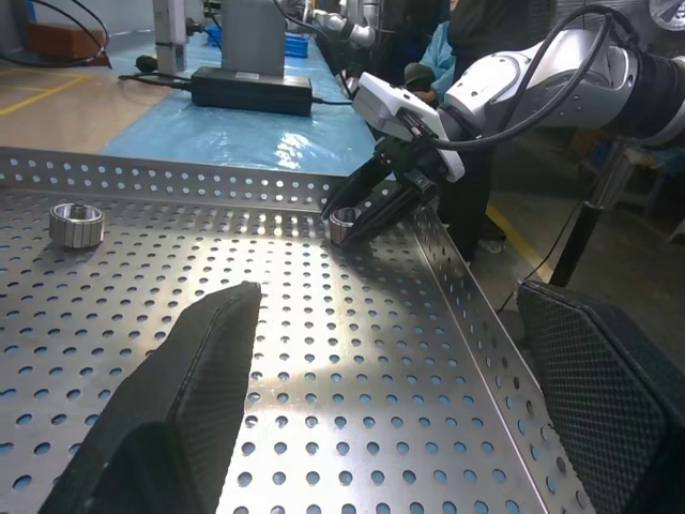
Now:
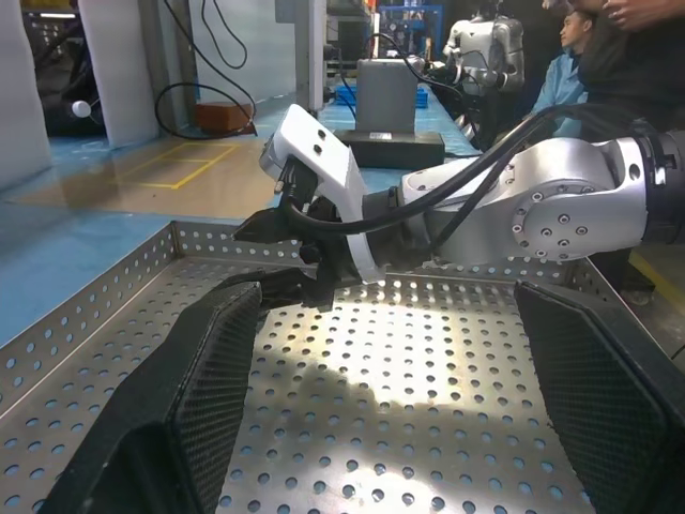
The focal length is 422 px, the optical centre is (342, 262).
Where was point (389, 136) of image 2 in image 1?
[256, 77]
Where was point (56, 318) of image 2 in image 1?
out of view
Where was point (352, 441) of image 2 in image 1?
hidden
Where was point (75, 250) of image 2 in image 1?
out of view
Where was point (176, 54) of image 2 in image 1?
out of view
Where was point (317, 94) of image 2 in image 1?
[178, 25]
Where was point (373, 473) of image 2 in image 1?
hidden
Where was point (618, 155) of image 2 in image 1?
moved
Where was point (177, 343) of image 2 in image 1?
on the gripper
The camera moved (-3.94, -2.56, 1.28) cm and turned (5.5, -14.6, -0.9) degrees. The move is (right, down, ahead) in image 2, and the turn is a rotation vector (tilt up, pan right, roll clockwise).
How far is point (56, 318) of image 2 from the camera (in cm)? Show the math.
Same point in image 1: out of view, so can't triangulate
Depth by eye ≈ 27.9 cm
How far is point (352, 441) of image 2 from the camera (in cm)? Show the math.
Same point in image 1: hidden, so can't triangulate
Depth by eye ≈ 23.2 cm
